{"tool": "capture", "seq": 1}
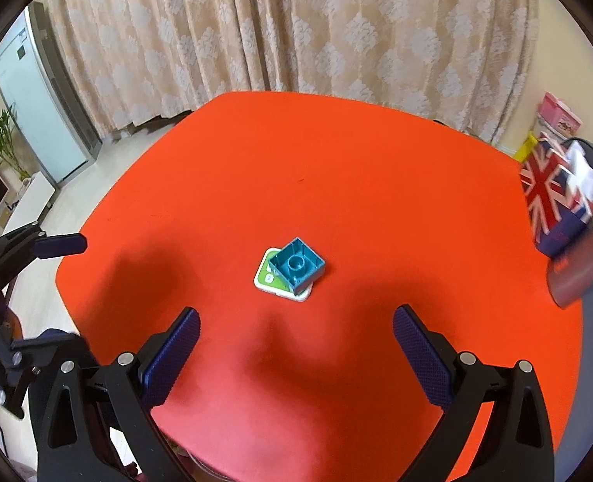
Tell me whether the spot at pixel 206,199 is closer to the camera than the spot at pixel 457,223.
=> no
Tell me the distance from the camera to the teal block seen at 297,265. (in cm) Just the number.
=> 18.2
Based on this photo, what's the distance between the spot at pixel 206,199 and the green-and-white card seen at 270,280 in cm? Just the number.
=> 13.4
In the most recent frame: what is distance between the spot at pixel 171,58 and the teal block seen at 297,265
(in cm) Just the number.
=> 135.3
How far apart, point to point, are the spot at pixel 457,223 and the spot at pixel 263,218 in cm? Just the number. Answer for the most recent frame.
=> 20.9
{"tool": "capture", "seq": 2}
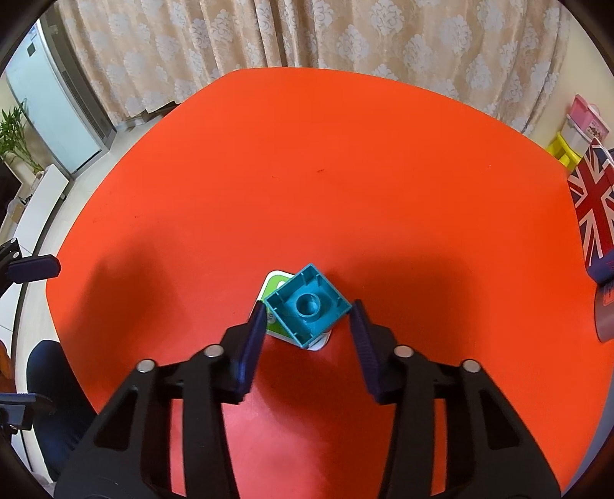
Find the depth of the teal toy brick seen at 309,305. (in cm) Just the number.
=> 11.3
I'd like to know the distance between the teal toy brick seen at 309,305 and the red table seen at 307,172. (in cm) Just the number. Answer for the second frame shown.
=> 11.9
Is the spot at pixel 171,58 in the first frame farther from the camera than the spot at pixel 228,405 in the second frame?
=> yes
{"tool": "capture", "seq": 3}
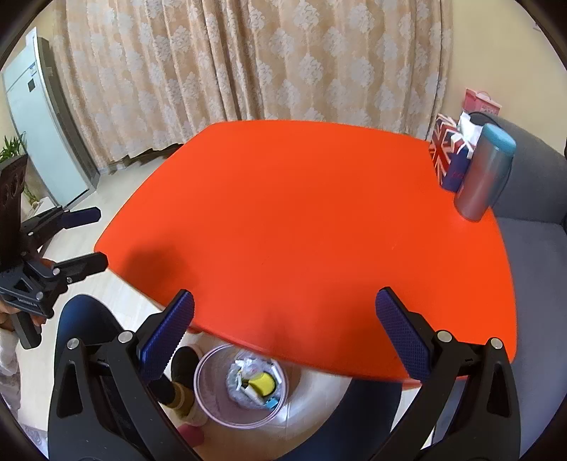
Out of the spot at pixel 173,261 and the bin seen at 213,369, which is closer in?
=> spot at pixel 173,261
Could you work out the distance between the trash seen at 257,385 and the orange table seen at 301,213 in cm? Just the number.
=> 47.8
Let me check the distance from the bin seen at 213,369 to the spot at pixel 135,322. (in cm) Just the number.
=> 48.7
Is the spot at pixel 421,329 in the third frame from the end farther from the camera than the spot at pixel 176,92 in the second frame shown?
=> no
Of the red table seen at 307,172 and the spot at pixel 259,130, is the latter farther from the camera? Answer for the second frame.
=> yes
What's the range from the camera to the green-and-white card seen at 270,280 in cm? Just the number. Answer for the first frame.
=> 19.4
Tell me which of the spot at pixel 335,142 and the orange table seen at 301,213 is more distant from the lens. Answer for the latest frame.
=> spot at pixel 335,142
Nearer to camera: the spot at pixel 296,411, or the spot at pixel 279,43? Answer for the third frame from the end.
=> spot at pixel 296,411
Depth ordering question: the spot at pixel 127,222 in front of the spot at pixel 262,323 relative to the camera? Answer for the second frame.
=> no
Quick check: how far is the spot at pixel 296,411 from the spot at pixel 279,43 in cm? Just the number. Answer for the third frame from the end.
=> 113.8
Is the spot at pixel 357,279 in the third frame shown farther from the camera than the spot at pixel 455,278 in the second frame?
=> yes
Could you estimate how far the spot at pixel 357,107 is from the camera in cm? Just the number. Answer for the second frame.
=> 23.5
